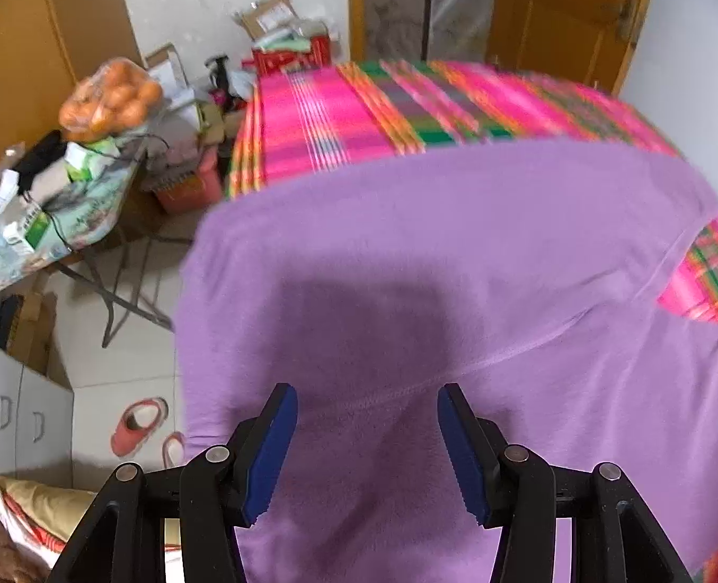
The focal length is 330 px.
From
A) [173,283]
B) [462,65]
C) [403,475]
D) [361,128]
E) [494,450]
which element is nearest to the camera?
[494,450]

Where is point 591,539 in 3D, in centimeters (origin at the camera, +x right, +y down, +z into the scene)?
(5.2, 5.6, 4.3)

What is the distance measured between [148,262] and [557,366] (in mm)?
1376

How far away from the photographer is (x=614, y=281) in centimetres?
17.5

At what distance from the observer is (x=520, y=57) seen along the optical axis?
1.14 meters

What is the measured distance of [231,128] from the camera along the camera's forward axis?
3.836ft

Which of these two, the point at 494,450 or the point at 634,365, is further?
the point at 634,365

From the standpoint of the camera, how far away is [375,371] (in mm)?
156

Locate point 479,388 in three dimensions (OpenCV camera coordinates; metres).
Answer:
(0.058, 0.047, 0.145)

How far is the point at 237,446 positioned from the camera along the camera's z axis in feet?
0.26

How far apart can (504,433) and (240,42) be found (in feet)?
5.18

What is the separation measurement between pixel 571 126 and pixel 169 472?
0.49 m

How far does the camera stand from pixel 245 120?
32.2 centimetres

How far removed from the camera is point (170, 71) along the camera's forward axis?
96.8 centimetres

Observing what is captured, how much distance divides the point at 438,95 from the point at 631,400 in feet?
1.22

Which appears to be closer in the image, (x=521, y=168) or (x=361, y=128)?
(x=521, y=168)

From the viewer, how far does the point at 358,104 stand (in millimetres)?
325

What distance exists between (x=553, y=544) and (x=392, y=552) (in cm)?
9.6

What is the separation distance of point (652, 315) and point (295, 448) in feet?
0.75

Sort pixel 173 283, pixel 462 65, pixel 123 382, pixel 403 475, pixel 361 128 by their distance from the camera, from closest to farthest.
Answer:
pixel 403 475 → pixel 361 128 → pixel 462 65 → pixel 123 382 → pixel 173 283

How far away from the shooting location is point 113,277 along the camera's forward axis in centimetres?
107.0

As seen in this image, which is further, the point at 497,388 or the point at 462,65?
the point at 462,65

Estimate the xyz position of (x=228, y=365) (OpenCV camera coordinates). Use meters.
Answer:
(-0.068, 0.038, 0.157)
